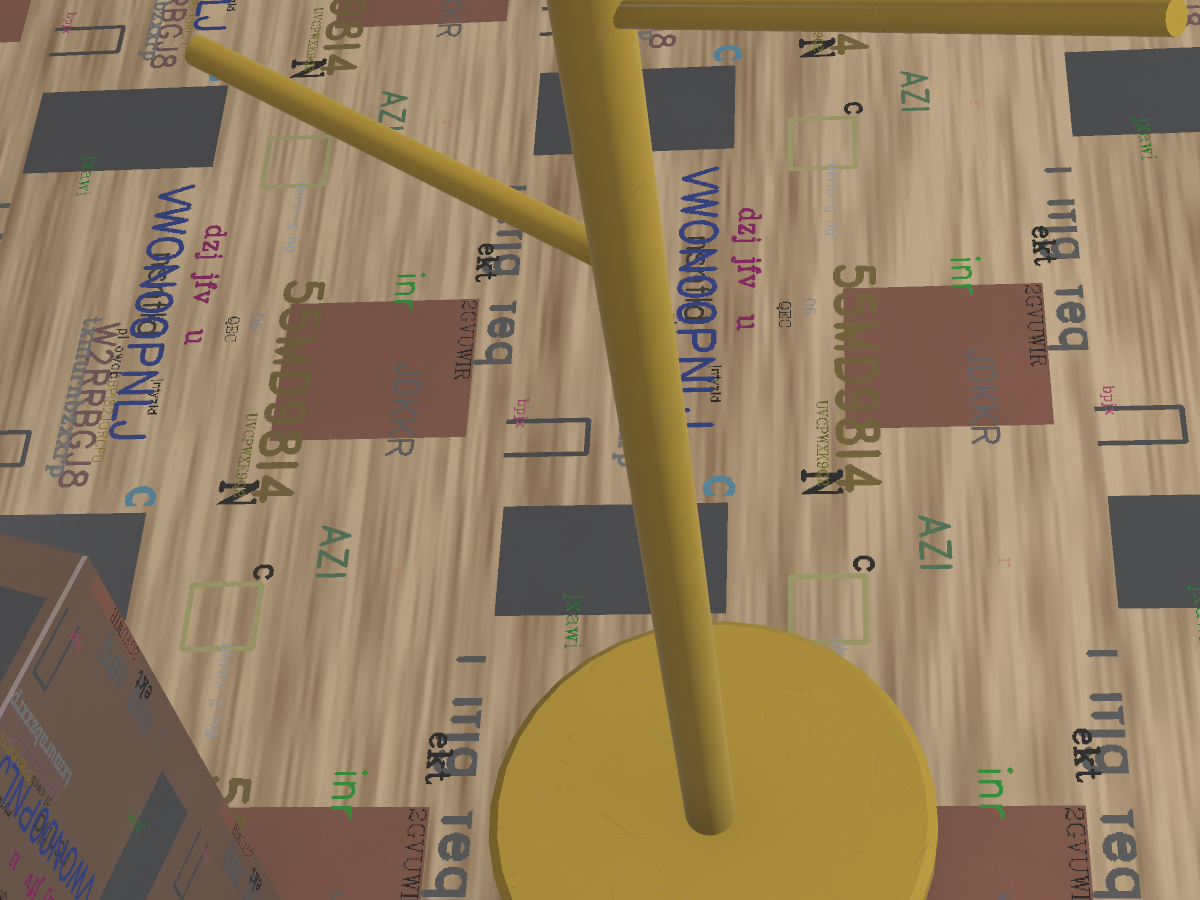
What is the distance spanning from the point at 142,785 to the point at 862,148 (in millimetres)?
388

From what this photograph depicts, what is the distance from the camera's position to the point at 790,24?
356mm

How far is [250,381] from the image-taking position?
0.791 m

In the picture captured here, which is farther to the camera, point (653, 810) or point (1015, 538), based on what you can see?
point (1015, 538)

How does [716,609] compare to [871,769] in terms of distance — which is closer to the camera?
[871,769]

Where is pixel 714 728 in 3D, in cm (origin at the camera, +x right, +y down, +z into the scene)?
(3.1, 7.6, 60.6)

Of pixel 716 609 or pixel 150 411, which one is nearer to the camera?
pixel 716 609

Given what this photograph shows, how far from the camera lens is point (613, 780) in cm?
67.2

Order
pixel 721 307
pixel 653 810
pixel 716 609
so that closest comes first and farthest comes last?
pixel 653 810
pixel 716 609
pixel 721 307

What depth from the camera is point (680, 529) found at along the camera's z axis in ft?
1.707

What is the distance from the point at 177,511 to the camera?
2.502 feet

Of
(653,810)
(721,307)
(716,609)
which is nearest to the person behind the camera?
(653,810)

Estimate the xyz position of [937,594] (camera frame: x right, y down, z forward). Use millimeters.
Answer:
(109, 46, 713)

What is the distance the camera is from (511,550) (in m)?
0.739

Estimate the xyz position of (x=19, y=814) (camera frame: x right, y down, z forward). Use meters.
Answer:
(-0.133, 0.083, 0.508)

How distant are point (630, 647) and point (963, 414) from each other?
14.6 cm

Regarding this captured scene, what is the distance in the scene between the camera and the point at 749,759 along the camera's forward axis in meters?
0.671

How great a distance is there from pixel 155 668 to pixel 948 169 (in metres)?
0.336

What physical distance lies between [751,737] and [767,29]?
0.352m

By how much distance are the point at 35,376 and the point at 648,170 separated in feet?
1.437

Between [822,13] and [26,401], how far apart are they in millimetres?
510

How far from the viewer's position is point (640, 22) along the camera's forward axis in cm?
38.0

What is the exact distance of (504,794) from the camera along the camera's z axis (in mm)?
673
